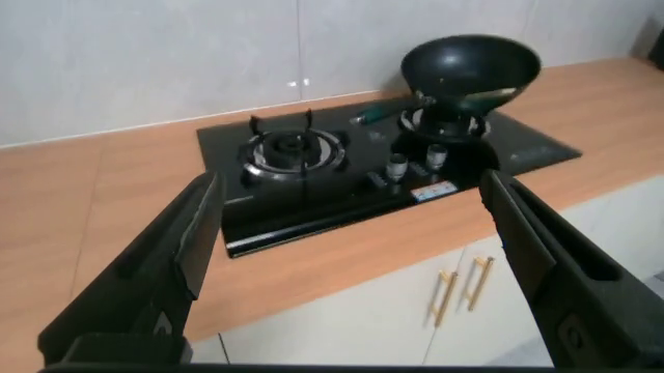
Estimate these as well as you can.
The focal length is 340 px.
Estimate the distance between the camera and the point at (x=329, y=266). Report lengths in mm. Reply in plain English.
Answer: The camera's distance to the point at (x=329, y=266) comes out to 486 millimetres.
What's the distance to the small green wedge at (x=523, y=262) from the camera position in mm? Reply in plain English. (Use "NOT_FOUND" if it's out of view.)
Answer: NOT_FOUND
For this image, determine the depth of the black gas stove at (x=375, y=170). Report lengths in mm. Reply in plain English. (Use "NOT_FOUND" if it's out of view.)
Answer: Judging by eye, the black gas stove at (x=375, y=170) is 655 millimetres from the camera.
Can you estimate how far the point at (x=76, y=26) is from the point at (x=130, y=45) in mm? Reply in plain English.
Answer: Between the point at (x=130, y=45) and the point at (x=76, y=26), the distance is 86 millimetres.
